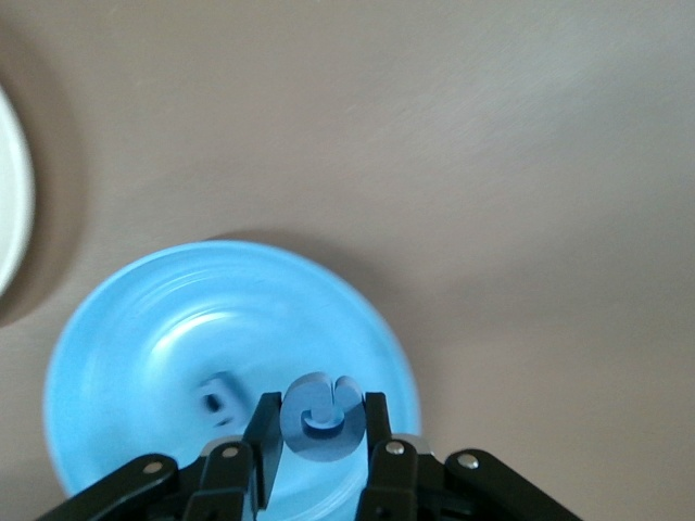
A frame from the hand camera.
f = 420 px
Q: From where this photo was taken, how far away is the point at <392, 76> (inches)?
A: Around 8.6 inches
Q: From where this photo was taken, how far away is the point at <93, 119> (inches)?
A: Around 8.9 inches
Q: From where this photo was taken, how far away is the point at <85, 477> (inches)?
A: Around 9.3 inches
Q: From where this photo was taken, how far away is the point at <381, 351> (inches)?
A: Around 9.0 inches
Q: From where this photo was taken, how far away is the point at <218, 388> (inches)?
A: Around 9.2 inches
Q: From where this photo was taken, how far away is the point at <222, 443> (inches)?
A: Around 4.8 inches
